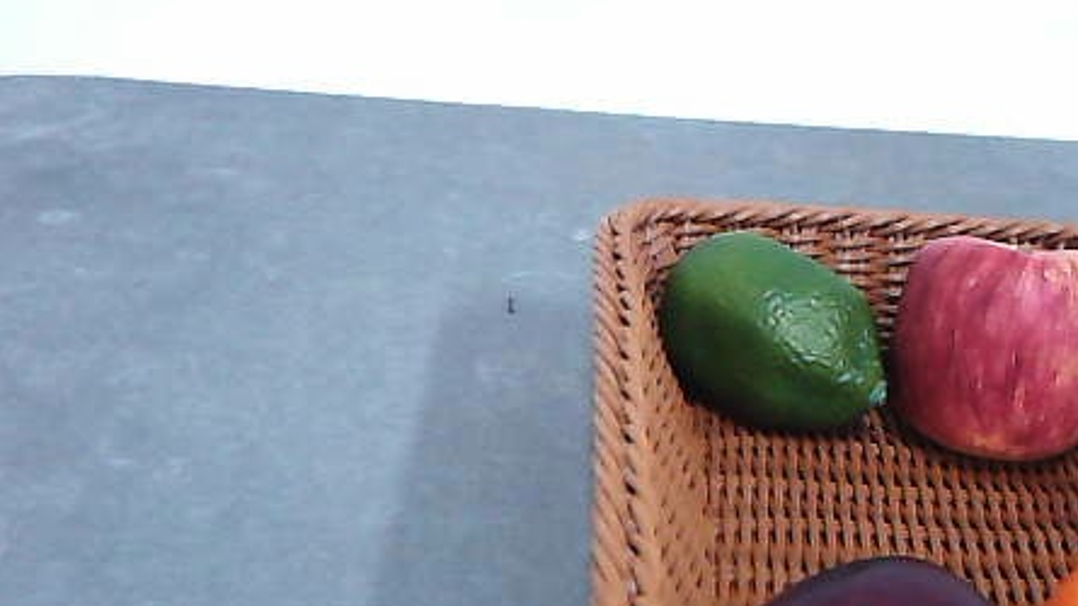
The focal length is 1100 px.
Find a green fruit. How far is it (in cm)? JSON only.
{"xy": [766, 330], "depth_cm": 34.6}
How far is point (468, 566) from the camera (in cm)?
32.2
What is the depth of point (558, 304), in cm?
46.9
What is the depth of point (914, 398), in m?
0.354
